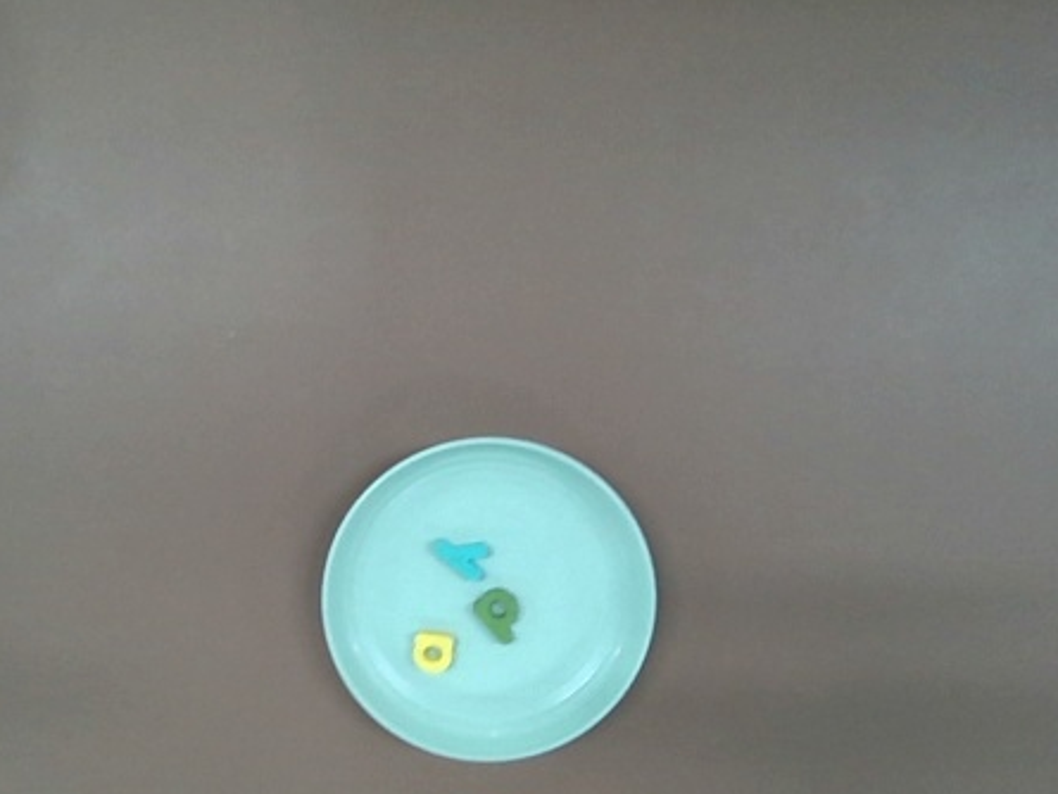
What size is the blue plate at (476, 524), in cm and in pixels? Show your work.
True size ≈ 19.8 cm
Edges: (324, 599), (655, 599)
Size in the image = 655 - 324 = 331 px
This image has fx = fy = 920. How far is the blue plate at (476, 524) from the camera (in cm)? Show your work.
Distance from the camera = focal length · true size / size in the image = 920 · 19.8 / 331 = 55.0 cm
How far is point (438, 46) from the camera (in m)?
0.530
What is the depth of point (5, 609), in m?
0.591
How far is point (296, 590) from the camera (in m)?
0.580
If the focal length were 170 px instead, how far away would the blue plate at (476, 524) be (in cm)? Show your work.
Distance from the camera = focal length · true size / size in the image = 170 · 19.8 / 331 = 10.2 cm
